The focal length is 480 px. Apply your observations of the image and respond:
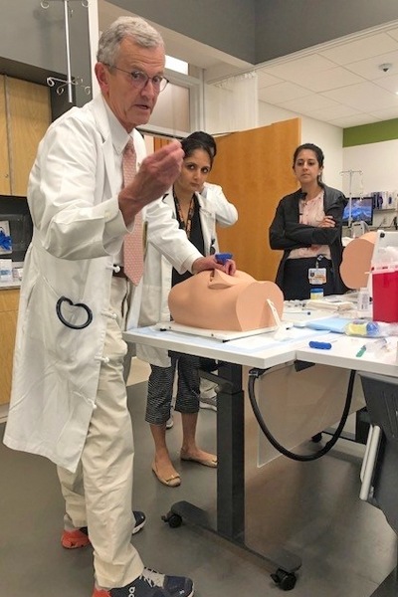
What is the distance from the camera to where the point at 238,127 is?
4383mm

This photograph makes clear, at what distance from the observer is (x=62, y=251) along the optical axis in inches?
42.0

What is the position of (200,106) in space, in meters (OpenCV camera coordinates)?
(0.01, -1.82, 4.60)

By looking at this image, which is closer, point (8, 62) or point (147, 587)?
point (147, 587)

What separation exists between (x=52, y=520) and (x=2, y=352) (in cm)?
132

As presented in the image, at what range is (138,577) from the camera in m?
1.27

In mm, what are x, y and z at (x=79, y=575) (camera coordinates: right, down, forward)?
(-365, 843, 1475)

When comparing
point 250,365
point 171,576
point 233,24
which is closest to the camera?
point 250,365

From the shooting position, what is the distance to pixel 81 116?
4.07 feet

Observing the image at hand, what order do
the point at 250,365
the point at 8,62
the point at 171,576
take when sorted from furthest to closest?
the point at 8,62 > the point at 171,576 > the point at 250,365

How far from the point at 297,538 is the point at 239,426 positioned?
502mm

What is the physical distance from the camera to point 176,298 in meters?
1.53

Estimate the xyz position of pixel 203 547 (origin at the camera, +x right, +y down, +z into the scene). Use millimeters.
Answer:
(15, 820, 1594)

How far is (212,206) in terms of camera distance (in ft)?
7.39

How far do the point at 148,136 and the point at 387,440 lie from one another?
3945mm

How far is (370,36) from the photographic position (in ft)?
12.1

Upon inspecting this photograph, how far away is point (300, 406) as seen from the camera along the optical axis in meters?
1.67

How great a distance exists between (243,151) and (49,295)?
3.27 m

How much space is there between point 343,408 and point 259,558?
2.26ft

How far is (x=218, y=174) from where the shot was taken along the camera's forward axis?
444 centimetres

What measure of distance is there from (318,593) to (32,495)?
3.88 feet

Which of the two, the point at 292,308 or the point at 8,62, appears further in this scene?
the point at 8,62
